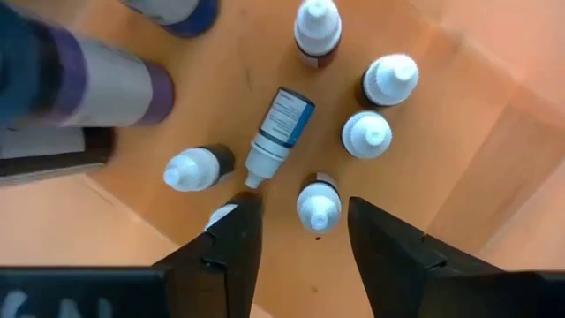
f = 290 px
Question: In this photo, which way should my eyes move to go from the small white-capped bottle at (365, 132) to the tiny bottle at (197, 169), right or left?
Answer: left

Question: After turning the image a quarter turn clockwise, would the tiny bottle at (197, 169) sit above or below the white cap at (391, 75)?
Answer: above

